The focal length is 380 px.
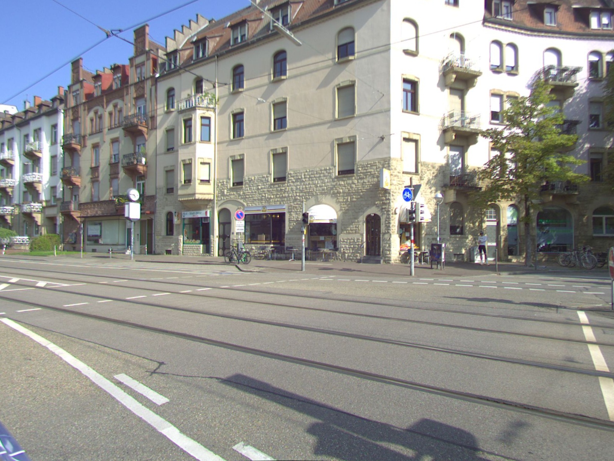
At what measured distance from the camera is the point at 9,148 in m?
49.4

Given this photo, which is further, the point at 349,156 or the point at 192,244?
the point at 192,244

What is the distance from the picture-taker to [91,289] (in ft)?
36.5

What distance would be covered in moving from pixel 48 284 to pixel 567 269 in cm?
2326

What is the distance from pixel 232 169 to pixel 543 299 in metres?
22.8

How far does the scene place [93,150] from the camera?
38.7m

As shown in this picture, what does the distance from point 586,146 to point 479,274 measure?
16.3 meters

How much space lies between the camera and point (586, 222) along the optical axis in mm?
26586

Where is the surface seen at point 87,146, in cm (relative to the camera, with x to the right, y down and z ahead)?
(-2291, -851, 3894)

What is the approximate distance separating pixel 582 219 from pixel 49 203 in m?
51.4

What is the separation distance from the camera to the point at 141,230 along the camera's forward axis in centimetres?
3411

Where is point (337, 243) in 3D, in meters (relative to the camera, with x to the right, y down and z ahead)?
(1.86, 0.77, 23.38)

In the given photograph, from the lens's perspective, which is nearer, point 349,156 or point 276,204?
point 349,156

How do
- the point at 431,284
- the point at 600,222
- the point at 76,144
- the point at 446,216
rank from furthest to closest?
the point at 76,144 > the point at 600,222 > the point at 446,216 > the point at 431,284

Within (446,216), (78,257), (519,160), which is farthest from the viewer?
(78,257)

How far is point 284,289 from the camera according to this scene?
1143cm

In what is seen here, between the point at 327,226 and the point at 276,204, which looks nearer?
the point at 276,204

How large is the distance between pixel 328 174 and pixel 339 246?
4.40 m

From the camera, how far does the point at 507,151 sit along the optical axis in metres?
21.9

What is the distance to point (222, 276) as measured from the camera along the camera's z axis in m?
17.4

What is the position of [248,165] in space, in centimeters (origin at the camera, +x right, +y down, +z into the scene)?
(-425, -452, 2737)

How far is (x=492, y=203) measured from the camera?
2522cm

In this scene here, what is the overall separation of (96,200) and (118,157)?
5.54 metres
